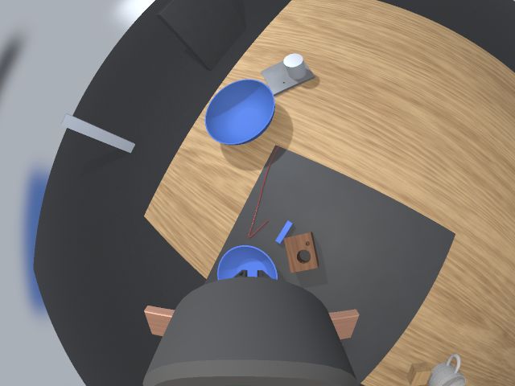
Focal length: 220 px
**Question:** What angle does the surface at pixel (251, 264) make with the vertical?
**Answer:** 90°

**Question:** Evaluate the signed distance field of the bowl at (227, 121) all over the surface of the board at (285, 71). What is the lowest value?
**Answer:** 3 cm

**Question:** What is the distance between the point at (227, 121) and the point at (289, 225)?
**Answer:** 31 cm

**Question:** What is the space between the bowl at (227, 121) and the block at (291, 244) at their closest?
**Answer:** 22 cm

